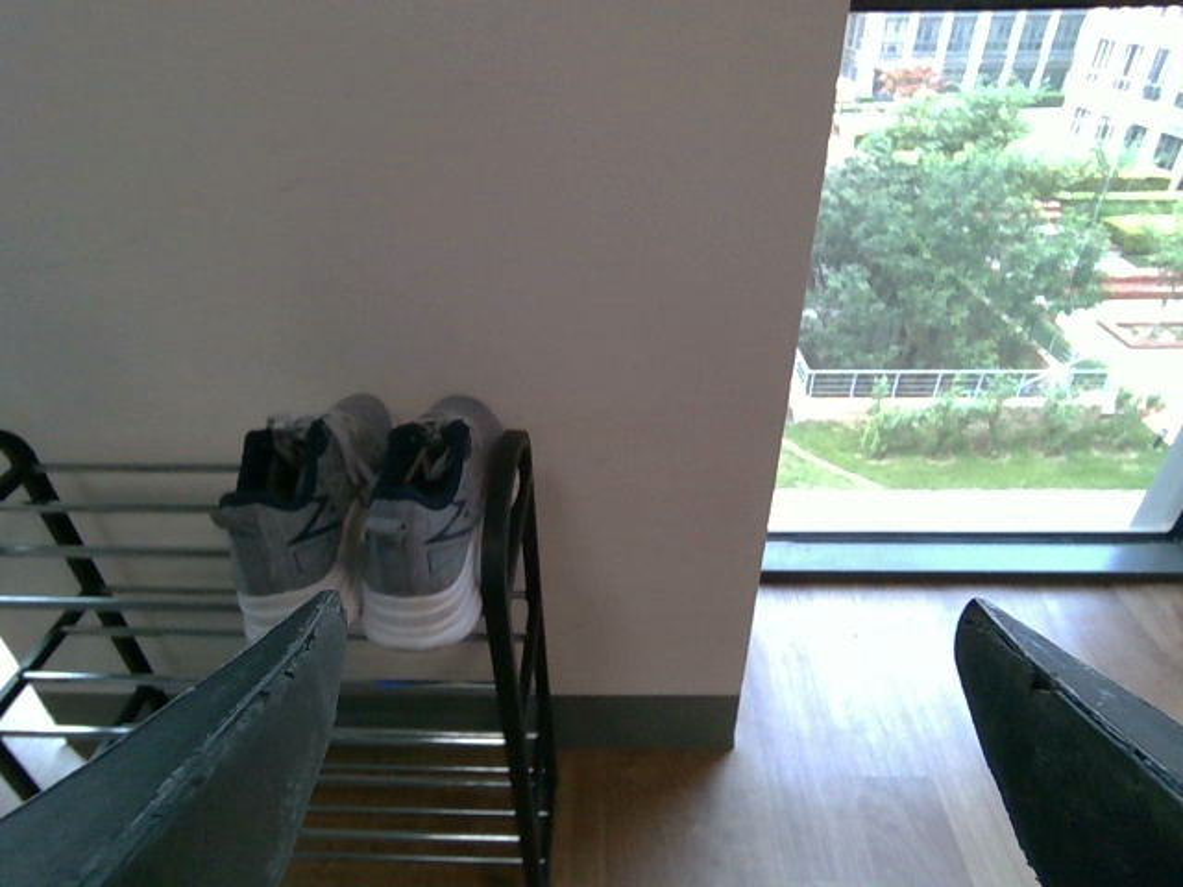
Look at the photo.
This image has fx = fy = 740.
Query: Could you tell me the width of the grey knit sneaker at (420,592) (millimetres)? No need to be exact.
Result: Roughly 72 mm
